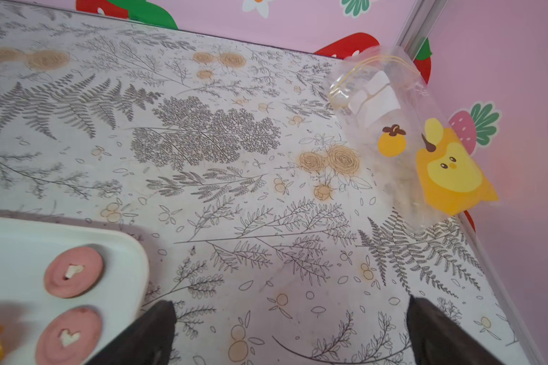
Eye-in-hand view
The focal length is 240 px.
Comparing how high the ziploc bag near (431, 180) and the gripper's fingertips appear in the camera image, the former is higher.
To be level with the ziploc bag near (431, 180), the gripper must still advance 157 mm.
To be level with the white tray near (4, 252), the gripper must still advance 62 mm.
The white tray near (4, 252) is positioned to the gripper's left.
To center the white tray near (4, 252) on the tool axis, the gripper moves 196 mm left and 28 mm down.
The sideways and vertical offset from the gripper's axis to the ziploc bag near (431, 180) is 142 mm right and 23 mm down.
